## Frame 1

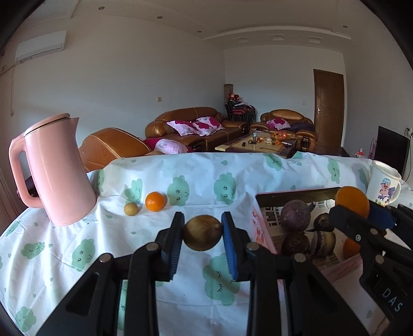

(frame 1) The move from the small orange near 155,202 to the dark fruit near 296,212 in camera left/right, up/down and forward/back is 21.2 centimetres to the right, 0.4 centimetres down and 8.5 centimetres back.
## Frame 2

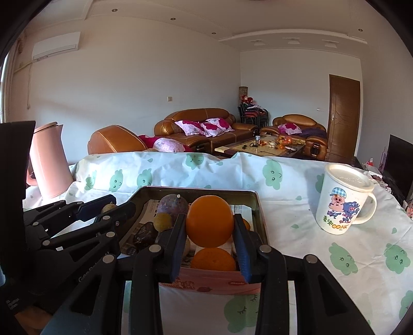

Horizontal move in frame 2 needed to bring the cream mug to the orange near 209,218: left.
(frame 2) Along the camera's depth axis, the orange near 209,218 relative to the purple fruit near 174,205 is closer.
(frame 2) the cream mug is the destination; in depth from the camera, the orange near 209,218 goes farther
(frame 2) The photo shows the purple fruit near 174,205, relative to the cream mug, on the left.
